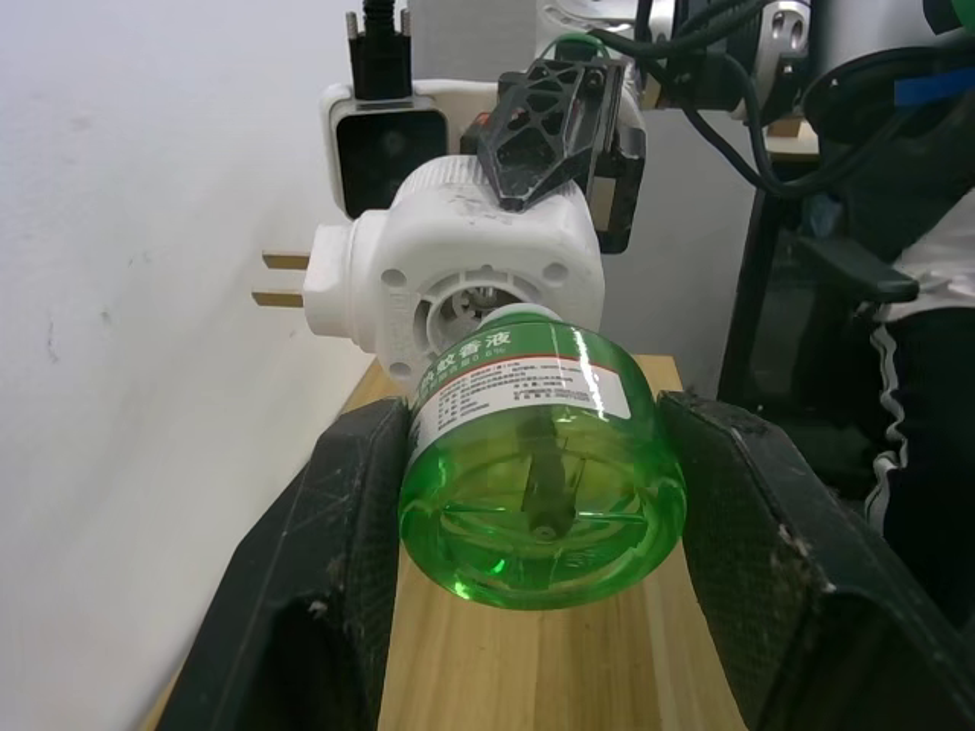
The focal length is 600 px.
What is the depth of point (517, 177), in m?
0.132
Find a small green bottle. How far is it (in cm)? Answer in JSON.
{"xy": [543, 501], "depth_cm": 8.4}
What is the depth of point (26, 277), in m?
0.263
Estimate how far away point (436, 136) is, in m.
0.228
